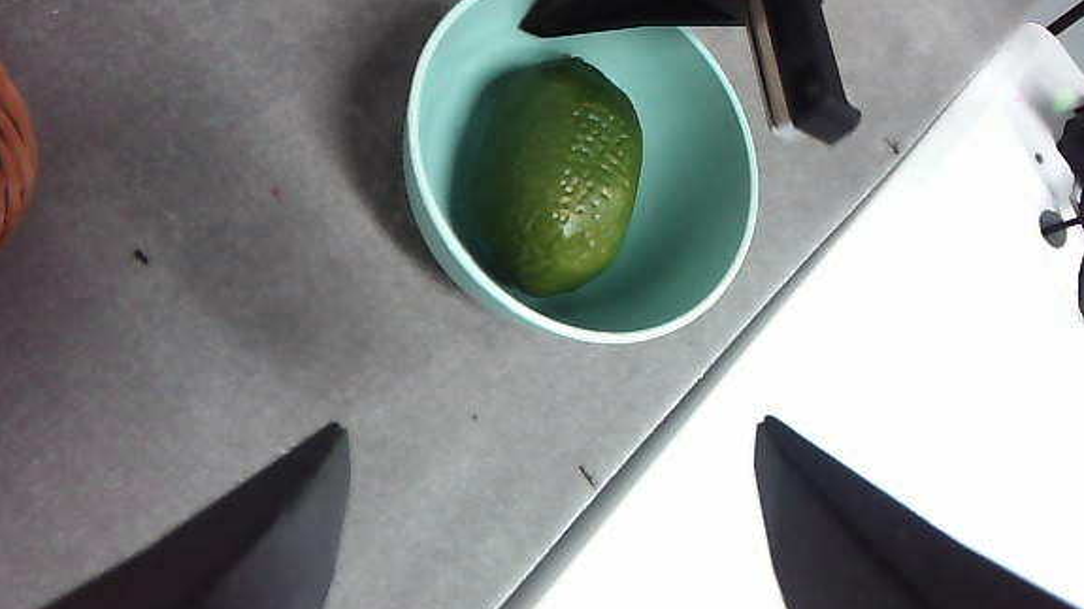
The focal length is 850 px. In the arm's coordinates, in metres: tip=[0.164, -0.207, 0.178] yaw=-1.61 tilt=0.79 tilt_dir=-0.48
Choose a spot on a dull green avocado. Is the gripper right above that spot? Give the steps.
Dull green avocado: at (560, 161)
Going straight down, the gripper lands at: (355, 497)
Error right in the image ~ 0.044 m
Error up in the image ~ 0.096 m
Image right, in the arm's axes = (cos(yaw), sin(yaw)) = (cos(-1.61), sin(-1.61)) = (-0.039, -0.999)
Image up, in the arm's axes = (-sin(yaw), cos(yaw)) = (0.999, -0.039)
Move = error right * image right + error up * image up = 0.044 * (-0.039, -0.999) + 0.096 * (0.999, -0.039) = (0.094, -0.048) m
Target = tip + move = (0.164, -0.207) + (0.094, -0.048) = (0.258, -0.255) m
Distance to move = sqrt(0.094**2 + (-0.048)**2) = 0.106 m
Lined up (within 0.02 m)? 0.106 >= 0.02, so no
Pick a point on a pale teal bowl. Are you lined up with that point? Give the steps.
Pale teal bowl: at (677, 264)
Going straight down, the gripper lands at: (355, 497)
Error right in the image ~ 0.095 m
Error up in the image ~ 0.075 m
Image right, in the arm's axes = (cos(yaw), sin(yaw)) = (cos(-1.61), sin(-1.61)) = (-0.039, -0.999)
Image up, in the arm's axes = (-sin(yaw), cos(yaw)) = (0.999, -0.039)
Move = error right * image right + error up * image up = 0.095 * (-0.039, -0.999) + 0.075 * (0.999, -0.039) = (0.071, -0.098) m
Target = tip + move = (0.164, -0.207) + (0.071, -0.098) = (0.235, -0.305) m
Distance to move = sqrt(0.071**2 + (-0.098)**2) = 0.121 m
Lined up (within 0.02 m)? 0.121 >= 0.02, so no
